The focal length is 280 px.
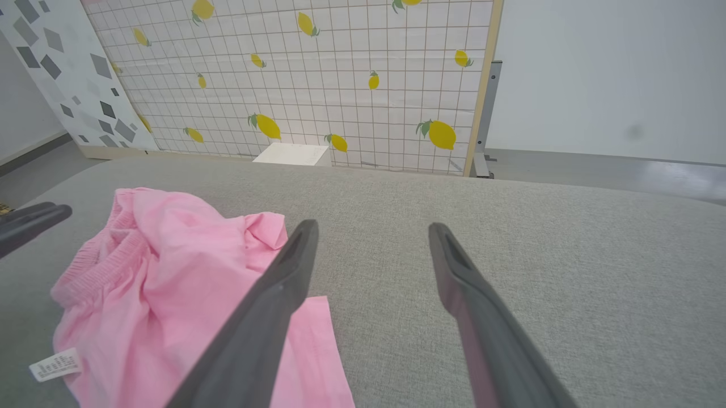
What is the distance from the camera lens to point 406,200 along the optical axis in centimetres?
34.3

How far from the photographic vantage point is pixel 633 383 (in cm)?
17.3

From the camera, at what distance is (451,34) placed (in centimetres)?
68.0

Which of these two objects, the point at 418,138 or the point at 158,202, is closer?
the point at 158,202

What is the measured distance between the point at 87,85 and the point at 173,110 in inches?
15.65

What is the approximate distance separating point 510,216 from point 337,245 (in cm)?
19.3

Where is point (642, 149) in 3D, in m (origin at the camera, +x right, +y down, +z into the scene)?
(0.900, -0.173, 0.874)

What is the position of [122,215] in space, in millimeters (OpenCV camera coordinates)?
(-255, 14, 290)

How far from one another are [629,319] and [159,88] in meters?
1.32

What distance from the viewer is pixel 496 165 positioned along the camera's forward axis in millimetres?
1029

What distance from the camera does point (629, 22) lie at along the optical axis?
2.278 ft

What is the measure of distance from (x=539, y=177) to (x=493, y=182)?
784 millimetres

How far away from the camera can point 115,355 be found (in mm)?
177

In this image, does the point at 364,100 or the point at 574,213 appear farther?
the point at 364,100

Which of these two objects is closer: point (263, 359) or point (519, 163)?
point (263, 359)

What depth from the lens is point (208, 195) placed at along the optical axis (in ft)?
1.23

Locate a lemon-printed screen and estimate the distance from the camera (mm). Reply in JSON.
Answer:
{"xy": [340, 74], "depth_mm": 806}

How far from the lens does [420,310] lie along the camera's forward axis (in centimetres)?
22.4
